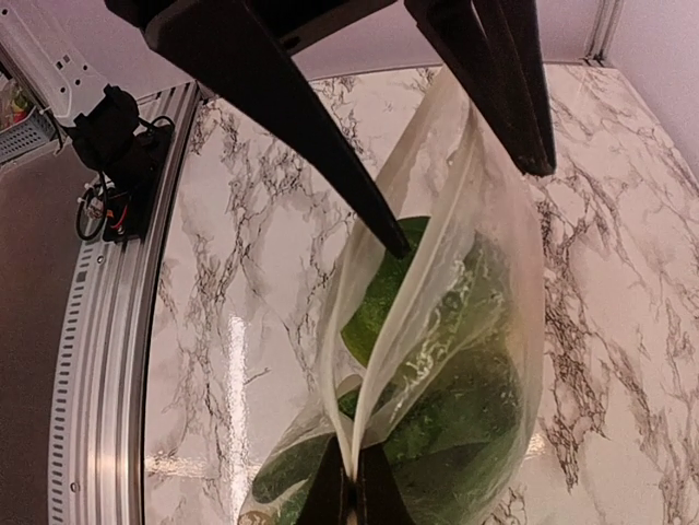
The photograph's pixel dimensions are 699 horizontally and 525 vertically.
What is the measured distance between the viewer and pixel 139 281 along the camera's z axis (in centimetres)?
38.8

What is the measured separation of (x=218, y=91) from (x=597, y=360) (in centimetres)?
35.6

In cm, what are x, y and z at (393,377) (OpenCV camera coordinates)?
(1.2, 2.8, 8.5)

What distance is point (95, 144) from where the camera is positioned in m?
0.347

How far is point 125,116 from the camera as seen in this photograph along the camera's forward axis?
1.208 feet

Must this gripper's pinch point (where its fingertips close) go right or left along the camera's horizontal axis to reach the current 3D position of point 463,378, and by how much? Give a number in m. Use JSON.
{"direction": "right", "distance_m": 0.032}

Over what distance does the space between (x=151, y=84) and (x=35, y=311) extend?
43.0 centimetres

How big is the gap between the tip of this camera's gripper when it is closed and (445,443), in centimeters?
2.8

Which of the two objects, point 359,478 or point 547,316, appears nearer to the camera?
point 359,478

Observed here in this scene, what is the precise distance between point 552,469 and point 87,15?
0.834 m

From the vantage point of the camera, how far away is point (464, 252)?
0.293 ft

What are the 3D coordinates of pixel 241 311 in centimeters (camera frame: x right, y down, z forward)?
(-9.5, 4.9, 35.4)

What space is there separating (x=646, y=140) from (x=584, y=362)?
1.135ft

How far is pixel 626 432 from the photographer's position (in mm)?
243

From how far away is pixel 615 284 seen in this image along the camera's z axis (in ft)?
1.011

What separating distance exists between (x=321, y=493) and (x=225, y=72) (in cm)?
8.6

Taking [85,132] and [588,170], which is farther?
[588,170]

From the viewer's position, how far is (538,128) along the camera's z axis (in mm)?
82

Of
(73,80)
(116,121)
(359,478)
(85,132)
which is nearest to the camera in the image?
(359,478)

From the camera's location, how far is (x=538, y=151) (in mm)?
87

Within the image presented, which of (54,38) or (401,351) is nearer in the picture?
(401,351)

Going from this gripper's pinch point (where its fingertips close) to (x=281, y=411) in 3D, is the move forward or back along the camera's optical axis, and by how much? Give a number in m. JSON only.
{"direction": "forward", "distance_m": 0.210}

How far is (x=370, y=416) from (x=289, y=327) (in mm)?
263

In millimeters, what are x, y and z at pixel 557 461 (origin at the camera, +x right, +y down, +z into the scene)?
(181, 167, 247)

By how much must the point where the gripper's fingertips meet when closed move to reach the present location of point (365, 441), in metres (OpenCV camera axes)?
(0.005, -0.009, -0.011)

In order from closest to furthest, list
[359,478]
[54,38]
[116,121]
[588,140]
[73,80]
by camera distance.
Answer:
[359,478] → [54,38] → [73,80] → [116,121] → [588,140]

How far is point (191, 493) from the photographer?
274 millimetres
